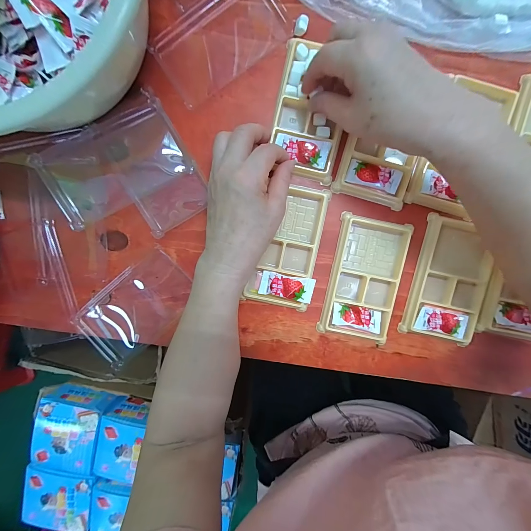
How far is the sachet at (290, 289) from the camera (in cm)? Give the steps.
Edge pixels: (260, 281), (313, 292)
Real size ~ 6.1 cm
Apparent size = sqrt((313 - 260)**2 + (292 - 281)**2) = 54 px
Focal length ~ 250 px
Depth = focal length * real size / apparent size = 250 * 6.1 / 54 = 28.2 cm
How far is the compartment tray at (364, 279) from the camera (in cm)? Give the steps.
Edge pixels: (378, 220), (352, 335)
Real size ~ 13.1 cm
Apparent size = sqrt((378 - 352)**2 + (335 - 220)**2) = 118 px
Depth = focal length * real size / apparent size = 250 * 13.1 / 118 = 27.8 cm
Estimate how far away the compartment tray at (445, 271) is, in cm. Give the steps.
Edge pixels: (465, 221), (434, 336)
Real size ~ 13.1 cm
Apparent size = sqrt((465 - 434)**2 + (336 - 221)**2) = 119 px
Depth = focal length * real size / apparent size = 250 * 13.1 / 119 = 27.5 cm
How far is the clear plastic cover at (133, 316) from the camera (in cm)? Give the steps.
Edge pixels: (97, 349), (185, 273)
Real size ~ 13.5 cm
Apparent size = sqrt((185 - 97)**2 + (349 - 273)**2) = 116 px
Depth = focal length * real size / apparent size = 250 * 13.5 / 116 = 29.1 cm
